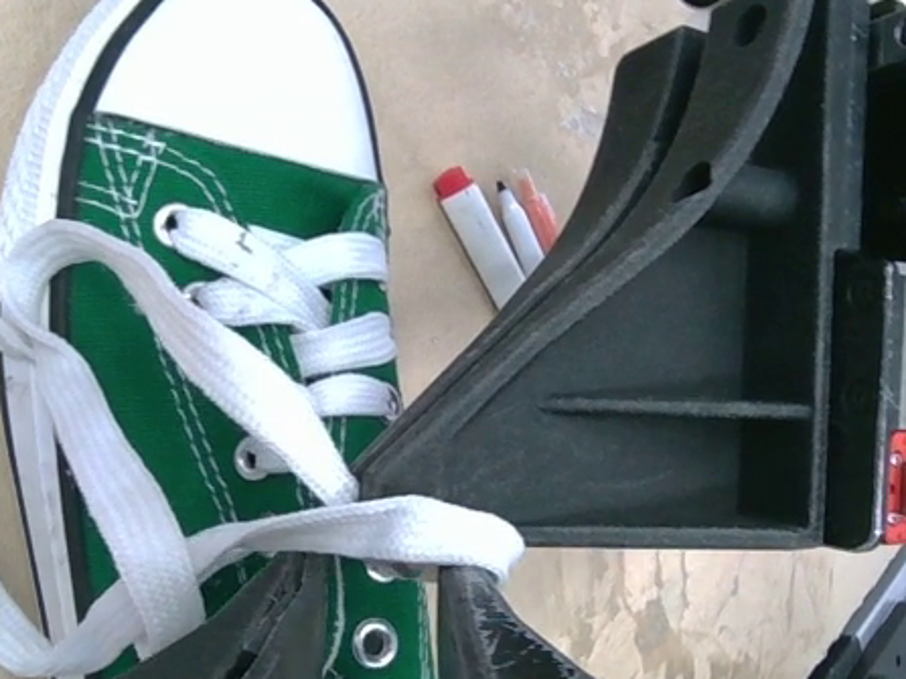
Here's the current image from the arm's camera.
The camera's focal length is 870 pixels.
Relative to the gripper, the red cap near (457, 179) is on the right.
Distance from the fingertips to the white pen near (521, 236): 18.4 cm.
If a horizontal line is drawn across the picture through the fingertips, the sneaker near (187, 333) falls above it.
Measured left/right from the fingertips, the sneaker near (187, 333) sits 3.0 cm to the left.
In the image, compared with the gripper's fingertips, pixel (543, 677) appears lower.
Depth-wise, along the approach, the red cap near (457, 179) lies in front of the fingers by 16.6 cm.
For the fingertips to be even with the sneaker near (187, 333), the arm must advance 2.2 cm.
